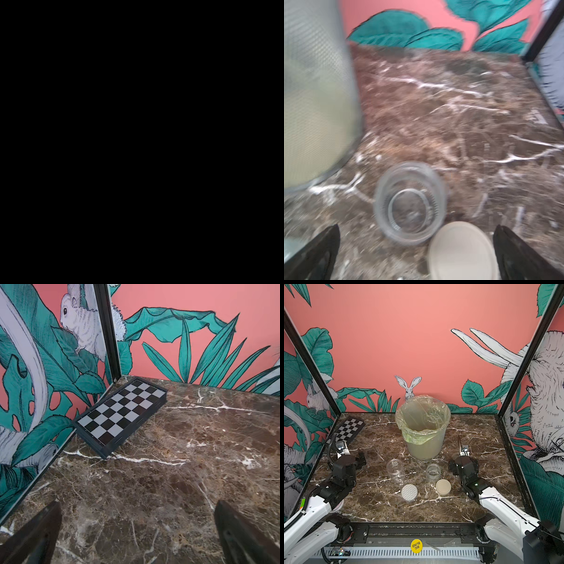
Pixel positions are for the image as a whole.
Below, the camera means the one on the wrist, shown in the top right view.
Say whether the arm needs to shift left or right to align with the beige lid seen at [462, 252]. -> My answer: right.
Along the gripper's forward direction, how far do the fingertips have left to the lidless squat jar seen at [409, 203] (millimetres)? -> I'd say 104 mm.
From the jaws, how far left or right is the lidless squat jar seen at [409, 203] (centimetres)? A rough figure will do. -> 1 cm to the left, more or less.
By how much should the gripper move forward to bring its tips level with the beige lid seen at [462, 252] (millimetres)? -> Close to 51 mm.
